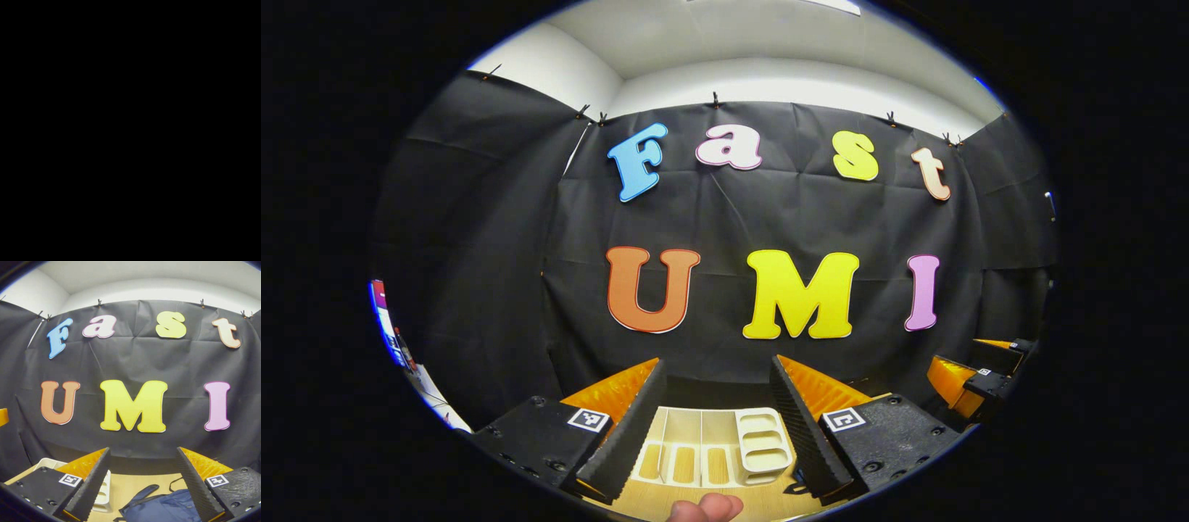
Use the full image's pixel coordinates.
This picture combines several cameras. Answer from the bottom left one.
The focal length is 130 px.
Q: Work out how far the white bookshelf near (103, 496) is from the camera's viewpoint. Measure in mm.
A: ~303 mm
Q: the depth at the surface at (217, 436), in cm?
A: ~56.7 cm
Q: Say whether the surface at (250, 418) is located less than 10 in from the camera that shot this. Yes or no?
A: No
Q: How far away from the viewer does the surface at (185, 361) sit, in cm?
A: ~66.2 cm
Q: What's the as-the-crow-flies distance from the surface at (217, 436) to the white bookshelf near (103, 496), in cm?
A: ~64.8 cm
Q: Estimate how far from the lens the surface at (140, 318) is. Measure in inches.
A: ~29.7 in
